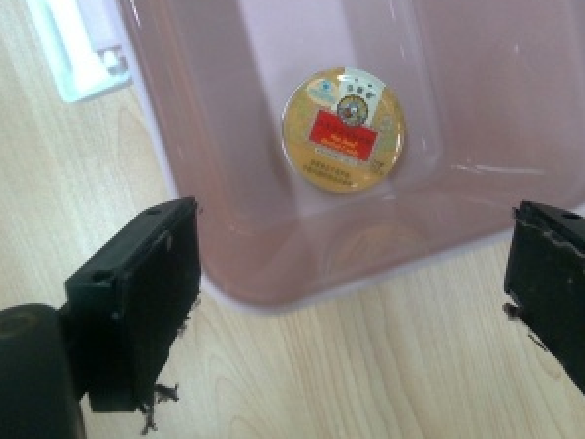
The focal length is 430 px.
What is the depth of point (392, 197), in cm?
26.6
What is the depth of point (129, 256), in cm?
7.1
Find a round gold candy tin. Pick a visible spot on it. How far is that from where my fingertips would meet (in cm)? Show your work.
Where the fingertips would meet: at (344, 231), depth: about 11.2 cm
Round gold candy tin: at (343, 128), depth: about 24.1 cm
Ahead = object depth - fingertip depth = 24.1 - 11.2 = 12.9 cm
Right of the fingertips: about 1.0 cm
Down from the fingertips: about -5.0 cm
Straight-line distance = sqrt(ahead^2 + right^2 + down^2) = sqrt(12.9^2 + 1.0^2 + (-5.0)^2) = 13.9 cm
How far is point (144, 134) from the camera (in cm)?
24.9
